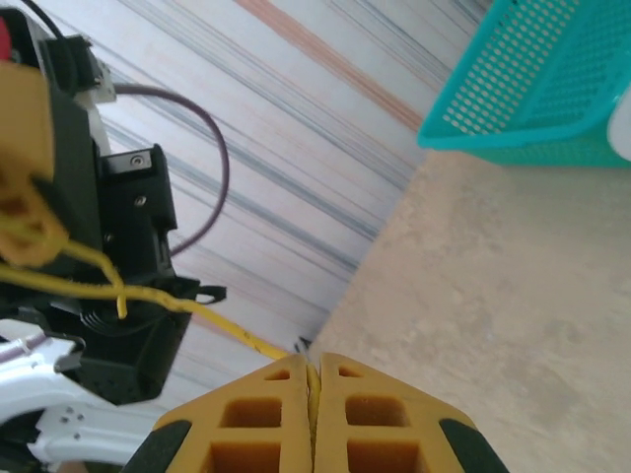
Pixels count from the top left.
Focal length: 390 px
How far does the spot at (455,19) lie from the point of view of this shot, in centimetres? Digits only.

72.0

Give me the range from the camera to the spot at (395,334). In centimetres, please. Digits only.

51.5

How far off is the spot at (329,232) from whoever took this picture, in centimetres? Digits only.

74.9

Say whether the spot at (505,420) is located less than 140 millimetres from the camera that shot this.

no

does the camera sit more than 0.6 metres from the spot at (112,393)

no

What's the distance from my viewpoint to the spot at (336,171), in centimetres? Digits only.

72.9

